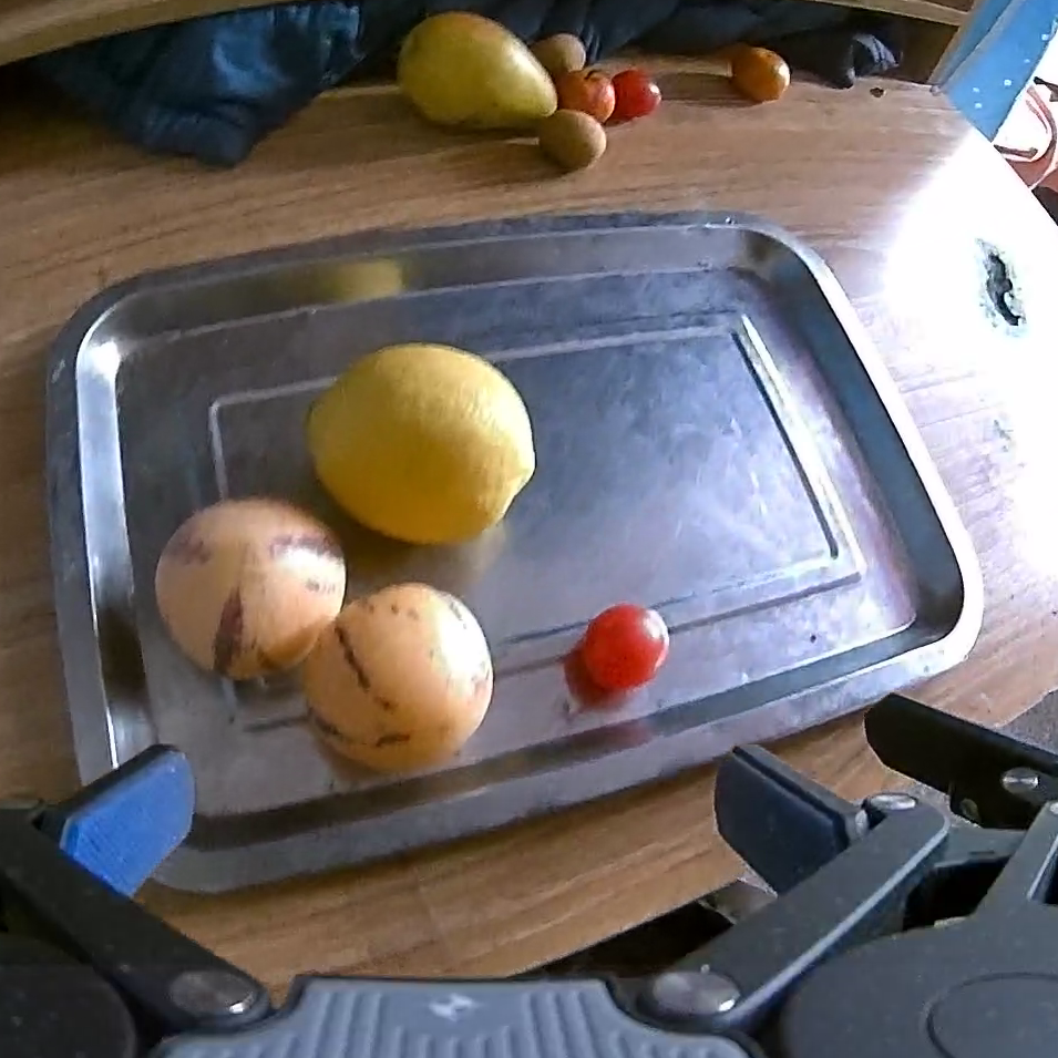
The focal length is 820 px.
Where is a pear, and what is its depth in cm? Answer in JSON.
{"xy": [468, 69], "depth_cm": 29.8}
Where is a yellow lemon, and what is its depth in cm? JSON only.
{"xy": [419, 439], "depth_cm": 21.4}
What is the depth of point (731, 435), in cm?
28.7
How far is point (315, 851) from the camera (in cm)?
20.3
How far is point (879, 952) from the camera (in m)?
0.062
